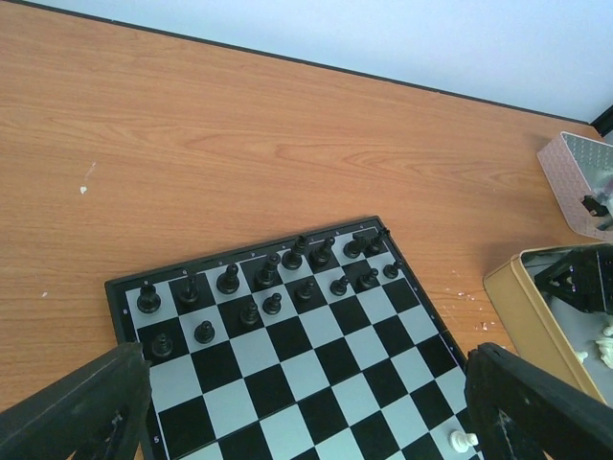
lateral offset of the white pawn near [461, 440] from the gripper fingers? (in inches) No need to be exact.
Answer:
Right 5 inches.
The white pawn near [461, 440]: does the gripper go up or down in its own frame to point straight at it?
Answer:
Down.
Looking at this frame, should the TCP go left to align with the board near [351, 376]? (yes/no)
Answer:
No.
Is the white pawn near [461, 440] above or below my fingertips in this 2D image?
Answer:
Below.
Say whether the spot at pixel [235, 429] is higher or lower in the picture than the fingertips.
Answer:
Lower.
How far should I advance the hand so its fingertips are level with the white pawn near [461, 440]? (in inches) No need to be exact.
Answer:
5 inches.
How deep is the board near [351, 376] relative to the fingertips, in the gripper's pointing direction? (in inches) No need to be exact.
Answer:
6 inches.
